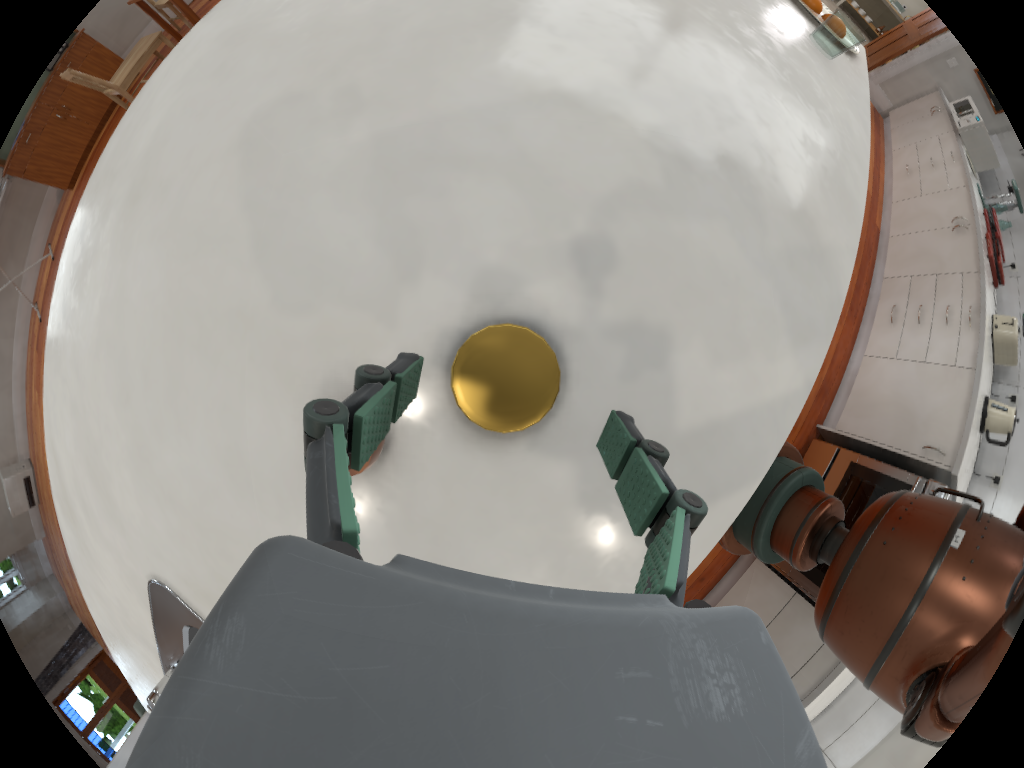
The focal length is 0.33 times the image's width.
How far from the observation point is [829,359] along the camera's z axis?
1.244m

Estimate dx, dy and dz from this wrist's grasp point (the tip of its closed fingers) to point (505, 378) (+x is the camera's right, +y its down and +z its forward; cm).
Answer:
(-0.5, -1.9, 5.2)

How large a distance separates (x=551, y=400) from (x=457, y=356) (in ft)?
0.225

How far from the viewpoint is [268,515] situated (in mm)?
237

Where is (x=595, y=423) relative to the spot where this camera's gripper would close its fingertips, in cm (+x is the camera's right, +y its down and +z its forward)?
(6.1, 1.4, 7.5)

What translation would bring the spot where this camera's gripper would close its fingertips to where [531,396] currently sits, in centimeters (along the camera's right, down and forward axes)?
(1.2, -0.7, 5.4)

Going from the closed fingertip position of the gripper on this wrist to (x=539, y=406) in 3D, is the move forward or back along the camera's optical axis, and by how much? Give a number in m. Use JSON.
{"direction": "forward", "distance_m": 0.056}

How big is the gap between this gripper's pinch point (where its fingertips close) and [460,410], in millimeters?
77

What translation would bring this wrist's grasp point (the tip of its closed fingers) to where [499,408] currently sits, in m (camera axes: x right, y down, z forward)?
(-0.009, 0.001, 0.054)

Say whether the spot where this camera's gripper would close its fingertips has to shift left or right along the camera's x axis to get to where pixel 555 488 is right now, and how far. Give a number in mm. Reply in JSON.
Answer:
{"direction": "right", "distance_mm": 32}

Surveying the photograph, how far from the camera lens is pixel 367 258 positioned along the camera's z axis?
21.8cm

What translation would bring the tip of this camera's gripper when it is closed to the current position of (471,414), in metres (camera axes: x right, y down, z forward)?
(-0.028, 0.005, 0.054)

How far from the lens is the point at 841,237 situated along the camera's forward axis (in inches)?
9.50

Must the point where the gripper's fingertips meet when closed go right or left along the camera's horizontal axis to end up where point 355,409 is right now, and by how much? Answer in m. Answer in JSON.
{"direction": "left", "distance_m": 0.057}

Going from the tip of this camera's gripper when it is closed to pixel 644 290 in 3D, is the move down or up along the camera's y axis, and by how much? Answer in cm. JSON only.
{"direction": "up", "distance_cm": 8.5}

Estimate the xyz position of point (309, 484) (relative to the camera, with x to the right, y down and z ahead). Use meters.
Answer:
(-0.055, 0.028, 0.079)

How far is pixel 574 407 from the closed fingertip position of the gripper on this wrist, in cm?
8.5

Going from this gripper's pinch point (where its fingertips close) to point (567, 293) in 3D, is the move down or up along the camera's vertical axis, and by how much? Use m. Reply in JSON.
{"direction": "up", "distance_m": 0.079}

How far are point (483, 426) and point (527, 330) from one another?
0.229ft

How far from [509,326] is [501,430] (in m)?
0.069
